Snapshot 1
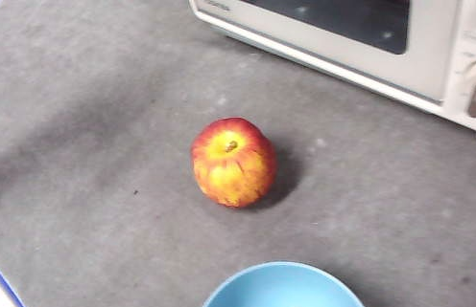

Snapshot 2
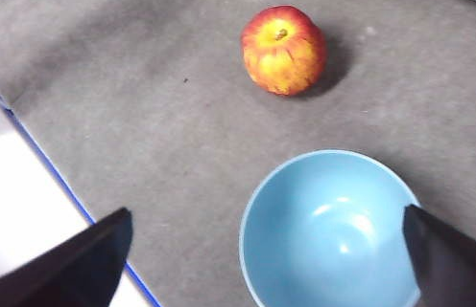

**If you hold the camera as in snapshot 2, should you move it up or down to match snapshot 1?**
up

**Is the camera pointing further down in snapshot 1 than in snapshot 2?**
no

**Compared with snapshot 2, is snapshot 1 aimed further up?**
yes

